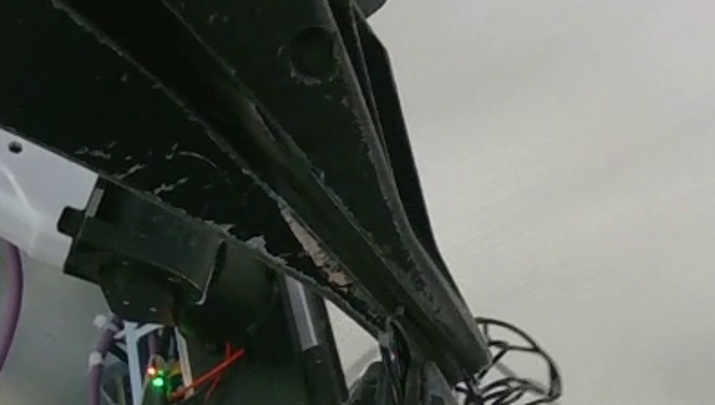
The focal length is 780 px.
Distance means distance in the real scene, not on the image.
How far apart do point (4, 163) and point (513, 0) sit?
0.34 meters

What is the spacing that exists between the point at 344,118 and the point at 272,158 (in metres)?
0.01

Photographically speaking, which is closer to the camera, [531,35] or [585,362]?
[585,362]

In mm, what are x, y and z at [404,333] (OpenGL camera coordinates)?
(9, -26, -151)

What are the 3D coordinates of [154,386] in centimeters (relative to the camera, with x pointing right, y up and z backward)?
(-12.4, -11.4, -48.0)

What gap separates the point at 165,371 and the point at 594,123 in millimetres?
305

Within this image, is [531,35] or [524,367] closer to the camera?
[524,367]

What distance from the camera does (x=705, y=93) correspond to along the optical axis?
457 millimetres

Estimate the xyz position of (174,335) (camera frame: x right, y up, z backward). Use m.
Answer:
(-0.117, -0.087, -0.507)

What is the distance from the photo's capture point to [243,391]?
18.06 inches

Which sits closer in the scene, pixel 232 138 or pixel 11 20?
pixel 11 20

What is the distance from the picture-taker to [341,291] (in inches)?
5.61

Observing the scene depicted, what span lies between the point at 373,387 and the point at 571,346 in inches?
12.24

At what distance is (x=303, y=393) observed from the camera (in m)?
0.44

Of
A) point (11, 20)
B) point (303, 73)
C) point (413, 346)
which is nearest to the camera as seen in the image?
point (11, 20)

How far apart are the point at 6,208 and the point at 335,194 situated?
280mm

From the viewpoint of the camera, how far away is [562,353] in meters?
0.41

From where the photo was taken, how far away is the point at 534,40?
52.5 centimetres

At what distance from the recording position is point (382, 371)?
133 mm

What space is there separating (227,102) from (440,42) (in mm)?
450

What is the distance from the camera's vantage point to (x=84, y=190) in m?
0.38

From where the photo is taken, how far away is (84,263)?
38.1 cm

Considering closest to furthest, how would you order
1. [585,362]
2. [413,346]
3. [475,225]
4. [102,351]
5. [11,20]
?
[11,20], [413,346], [585,362], [475,225], [102,351]
